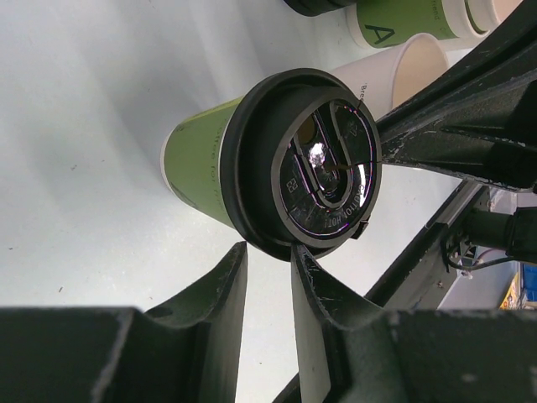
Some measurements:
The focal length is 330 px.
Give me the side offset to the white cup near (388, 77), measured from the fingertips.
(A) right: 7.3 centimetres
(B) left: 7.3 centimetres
(A) right: 7.3 centimetres
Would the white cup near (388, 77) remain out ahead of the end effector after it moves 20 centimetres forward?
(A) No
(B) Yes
(A) No
